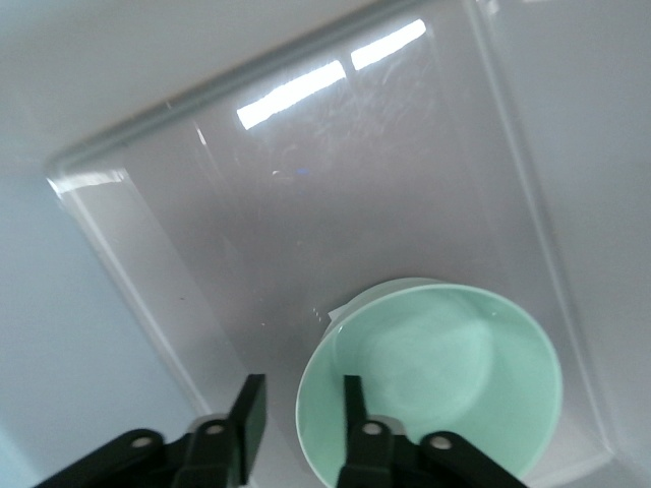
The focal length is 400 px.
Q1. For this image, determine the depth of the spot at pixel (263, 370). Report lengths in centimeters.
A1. about 21.4 centimetres

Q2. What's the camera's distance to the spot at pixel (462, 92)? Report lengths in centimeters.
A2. about 18.0 centimetres

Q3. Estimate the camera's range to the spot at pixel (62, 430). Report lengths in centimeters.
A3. about 21.0 centimetres

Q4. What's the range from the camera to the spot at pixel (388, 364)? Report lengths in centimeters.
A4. about 21.4 centimetres

